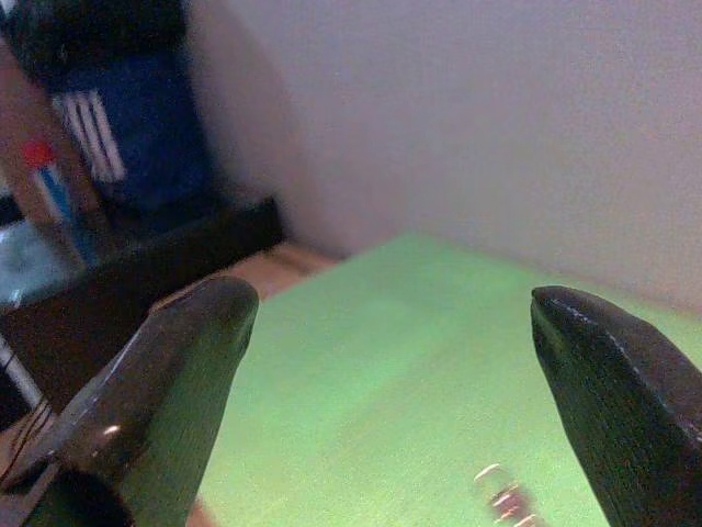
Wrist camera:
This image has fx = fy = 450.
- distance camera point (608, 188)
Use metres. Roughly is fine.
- It's 0.46m away.
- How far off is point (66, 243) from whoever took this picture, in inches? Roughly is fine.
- 34in.
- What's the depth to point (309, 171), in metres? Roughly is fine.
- The depth is 0.81m.
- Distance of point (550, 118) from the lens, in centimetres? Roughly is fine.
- It's 46cm away.
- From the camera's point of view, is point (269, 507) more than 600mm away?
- No.
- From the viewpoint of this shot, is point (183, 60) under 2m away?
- Yes.
